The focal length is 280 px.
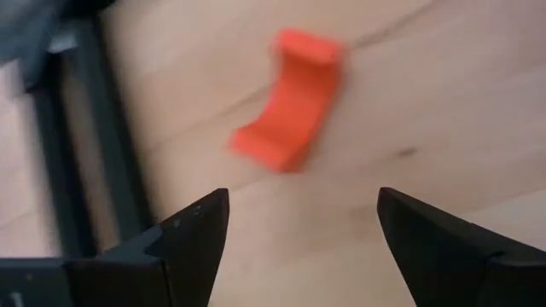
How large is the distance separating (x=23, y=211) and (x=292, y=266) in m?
0.203

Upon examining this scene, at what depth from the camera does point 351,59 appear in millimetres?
128

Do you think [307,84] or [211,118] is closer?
[307,84]

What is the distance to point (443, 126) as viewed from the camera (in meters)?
0.114

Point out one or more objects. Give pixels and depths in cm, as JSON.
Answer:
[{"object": "black frame rail", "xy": [69, 162], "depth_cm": 15.2}]

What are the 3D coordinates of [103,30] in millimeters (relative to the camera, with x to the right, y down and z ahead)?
(-108, -79, 171)

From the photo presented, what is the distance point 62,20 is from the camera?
158 millimetres

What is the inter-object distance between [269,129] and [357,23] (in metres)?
0.066

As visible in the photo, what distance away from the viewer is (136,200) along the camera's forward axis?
0.144 m

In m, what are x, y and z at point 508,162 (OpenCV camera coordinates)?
(0.091, 0.002, 0.106)

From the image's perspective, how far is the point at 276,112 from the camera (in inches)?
4.94

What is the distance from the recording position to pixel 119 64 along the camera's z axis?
0.546ft

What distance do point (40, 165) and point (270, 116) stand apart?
13.7 centimetres

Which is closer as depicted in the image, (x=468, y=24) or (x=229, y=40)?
(x=468, y=24)

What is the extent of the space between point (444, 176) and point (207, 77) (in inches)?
4.79

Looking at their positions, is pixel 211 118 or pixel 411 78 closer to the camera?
pixel 411 78

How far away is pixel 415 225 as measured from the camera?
0.267ft

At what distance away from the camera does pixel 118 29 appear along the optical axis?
16.9cm
